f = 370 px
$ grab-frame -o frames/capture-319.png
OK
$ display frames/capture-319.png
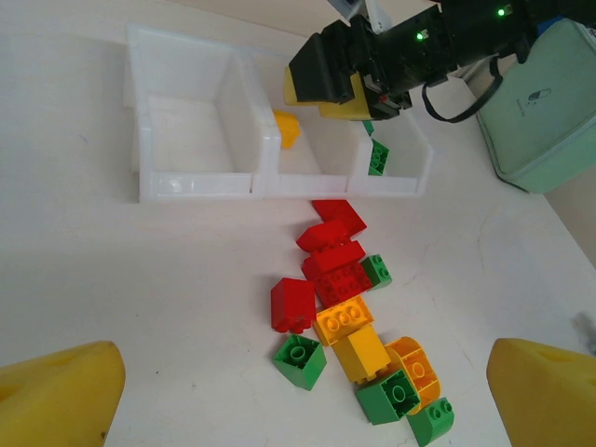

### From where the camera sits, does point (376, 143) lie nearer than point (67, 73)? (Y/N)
N.

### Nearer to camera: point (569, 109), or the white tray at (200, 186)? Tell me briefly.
It looks like the white tray at (200, 186) is nearer.

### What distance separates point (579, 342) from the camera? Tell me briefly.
The depth is 52.5 centimetres.

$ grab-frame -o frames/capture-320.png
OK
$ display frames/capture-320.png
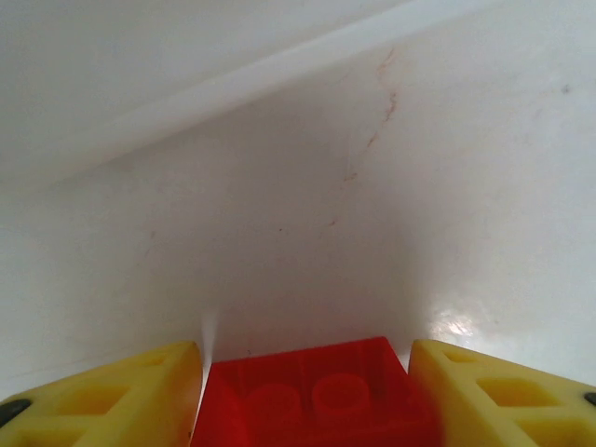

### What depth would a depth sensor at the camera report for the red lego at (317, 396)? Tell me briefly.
The red lego at (317, 396) sits about 7.8 centimetres away.

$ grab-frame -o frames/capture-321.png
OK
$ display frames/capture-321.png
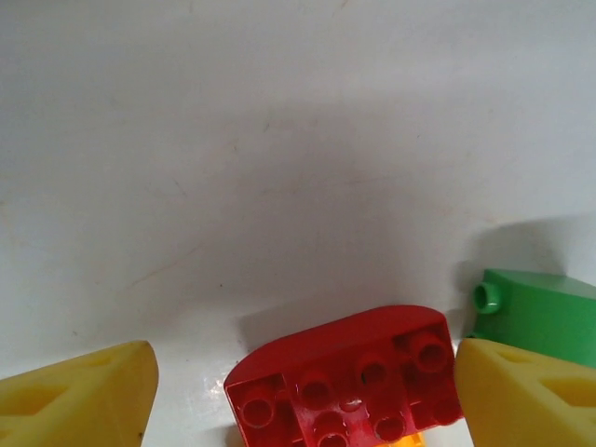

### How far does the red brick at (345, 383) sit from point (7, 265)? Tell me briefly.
Straight line: 10.5 centimetres.

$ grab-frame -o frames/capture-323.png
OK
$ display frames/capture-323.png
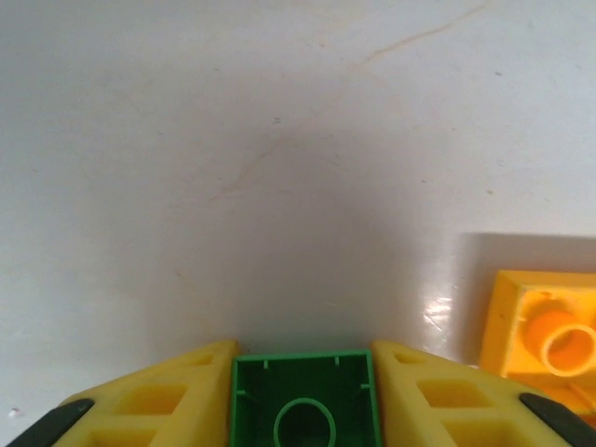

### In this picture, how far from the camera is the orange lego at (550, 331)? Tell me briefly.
The depth is 7.9 centimetres.

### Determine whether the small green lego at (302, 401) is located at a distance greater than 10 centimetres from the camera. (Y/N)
N.

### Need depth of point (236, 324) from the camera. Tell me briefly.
8.9 centimetres from the camera.

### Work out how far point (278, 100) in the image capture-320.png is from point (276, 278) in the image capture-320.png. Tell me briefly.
The distance is about 4.3 centimetres.

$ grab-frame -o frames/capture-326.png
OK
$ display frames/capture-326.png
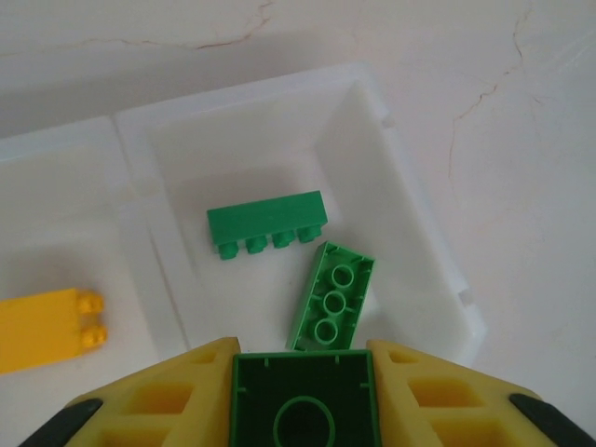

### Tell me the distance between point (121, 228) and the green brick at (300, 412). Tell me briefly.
9.9 centimetres or so.

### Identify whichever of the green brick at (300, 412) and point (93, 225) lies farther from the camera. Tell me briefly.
Point (93, 225) is the more distant one.

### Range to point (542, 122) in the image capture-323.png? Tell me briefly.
About 7.9 centimetres from the camera.

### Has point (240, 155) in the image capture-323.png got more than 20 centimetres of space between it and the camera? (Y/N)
N.

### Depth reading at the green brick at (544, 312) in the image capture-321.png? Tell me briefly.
The camera is 9.4 centimetres from the green brick at (544, 312) in the image capture-321.png.

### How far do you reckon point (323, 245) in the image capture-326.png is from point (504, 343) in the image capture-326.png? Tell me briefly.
I'd say 14.7 centimetres.

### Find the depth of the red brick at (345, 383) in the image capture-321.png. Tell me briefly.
I'd say 9.7 centimetres.

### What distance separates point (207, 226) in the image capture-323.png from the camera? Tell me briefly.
8.3 centimetres from the camera.

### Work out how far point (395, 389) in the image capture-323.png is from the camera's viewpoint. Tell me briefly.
Roughly 6.9 centimetres.

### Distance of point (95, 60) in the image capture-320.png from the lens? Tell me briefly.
About 7.8 centimetres from the camera.

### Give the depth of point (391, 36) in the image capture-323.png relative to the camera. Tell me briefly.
Its depth is about 7.4 centimetres.

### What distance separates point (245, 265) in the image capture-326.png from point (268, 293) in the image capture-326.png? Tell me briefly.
The distance is about 2.2 centimetres.

